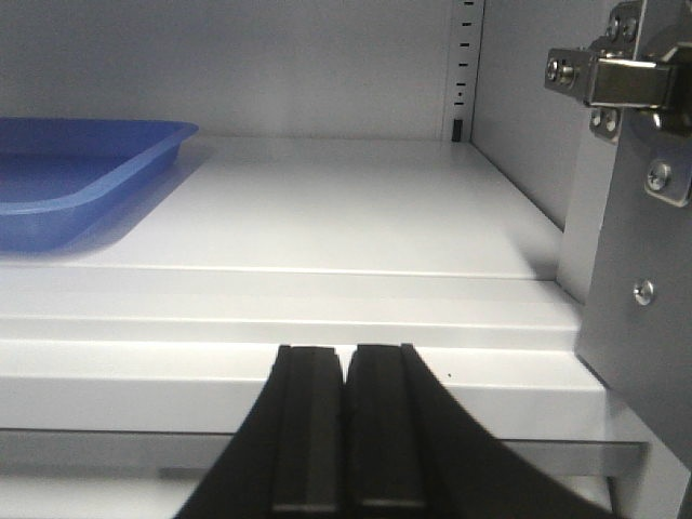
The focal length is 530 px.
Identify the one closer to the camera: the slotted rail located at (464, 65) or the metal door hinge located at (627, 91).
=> The metal door hinge.
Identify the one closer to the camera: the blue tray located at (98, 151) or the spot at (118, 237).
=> The spot at (118, 237).
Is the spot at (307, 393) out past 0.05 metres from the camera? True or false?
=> True.
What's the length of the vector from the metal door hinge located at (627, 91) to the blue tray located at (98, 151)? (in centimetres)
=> 43.6 centimetres.
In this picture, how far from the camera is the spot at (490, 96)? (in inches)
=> 20.2 inches.
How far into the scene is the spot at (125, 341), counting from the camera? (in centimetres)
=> 21.7 centimetres.
